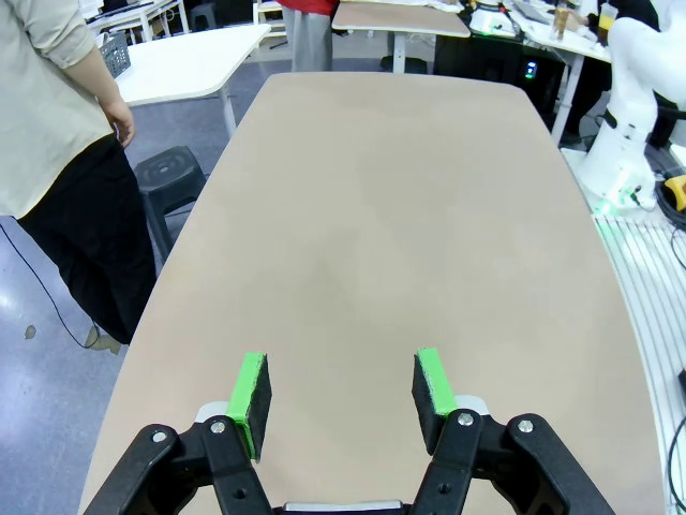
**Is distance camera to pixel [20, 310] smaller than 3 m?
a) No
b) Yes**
b

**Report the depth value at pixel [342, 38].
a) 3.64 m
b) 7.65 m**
a

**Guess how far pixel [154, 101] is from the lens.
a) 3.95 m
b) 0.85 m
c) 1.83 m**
b

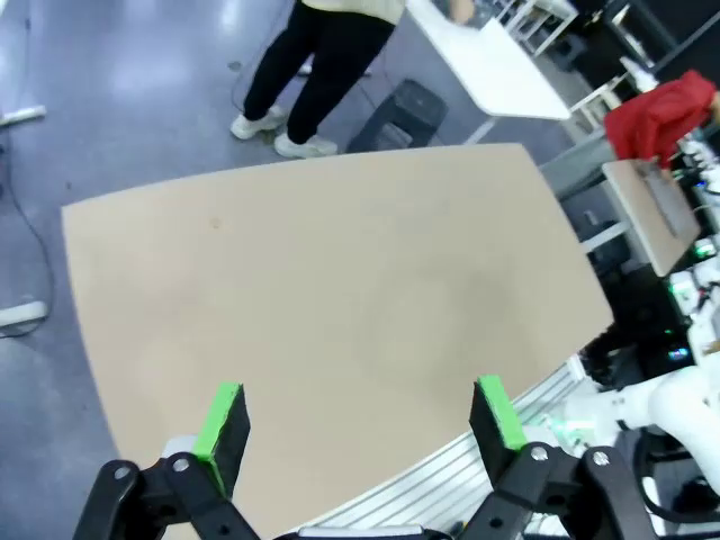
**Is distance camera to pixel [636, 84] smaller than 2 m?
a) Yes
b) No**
b

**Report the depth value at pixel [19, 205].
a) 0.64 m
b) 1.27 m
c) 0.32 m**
b

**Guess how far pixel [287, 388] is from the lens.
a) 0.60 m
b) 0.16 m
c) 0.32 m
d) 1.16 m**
a

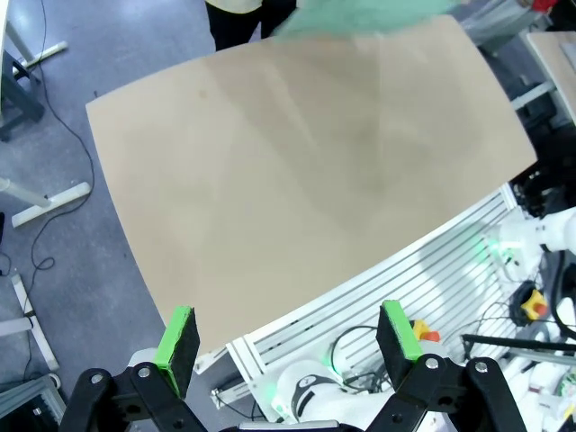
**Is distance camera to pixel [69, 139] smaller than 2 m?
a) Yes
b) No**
a

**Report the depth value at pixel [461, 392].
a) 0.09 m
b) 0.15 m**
a

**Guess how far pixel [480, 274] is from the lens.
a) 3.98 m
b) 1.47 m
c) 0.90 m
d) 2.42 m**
c

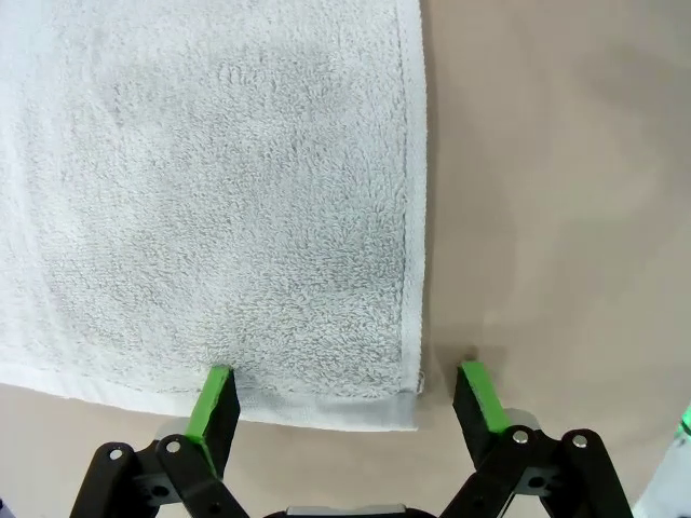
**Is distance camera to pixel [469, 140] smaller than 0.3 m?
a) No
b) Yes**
b

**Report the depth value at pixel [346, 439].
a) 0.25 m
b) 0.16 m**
b

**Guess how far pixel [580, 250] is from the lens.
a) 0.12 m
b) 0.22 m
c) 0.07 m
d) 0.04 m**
a

